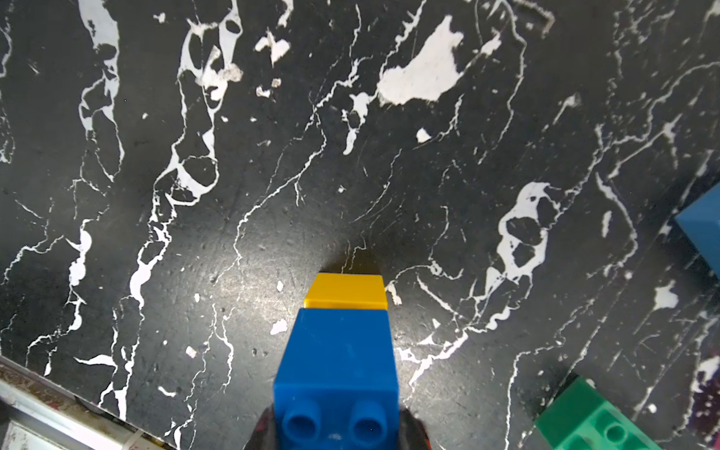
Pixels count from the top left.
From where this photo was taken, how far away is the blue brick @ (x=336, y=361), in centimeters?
8.7 centimeters
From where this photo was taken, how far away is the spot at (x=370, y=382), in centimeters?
8.0 centimeters
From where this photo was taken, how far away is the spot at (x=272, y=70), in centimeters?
14.7 centimeters
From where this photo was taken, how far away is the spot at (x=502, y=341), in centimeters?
15.9 centimeters
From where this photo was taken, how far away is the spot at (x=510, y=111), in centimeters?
14.8 centimeters
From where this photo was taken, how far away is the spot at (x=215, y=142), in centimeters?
15.1 centimeters
